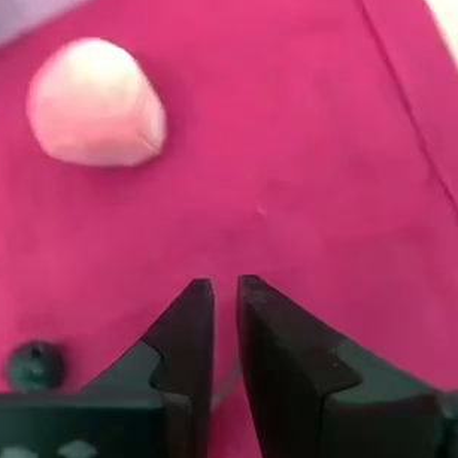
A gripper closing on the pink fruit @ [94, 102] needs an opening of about 3.2 cm.
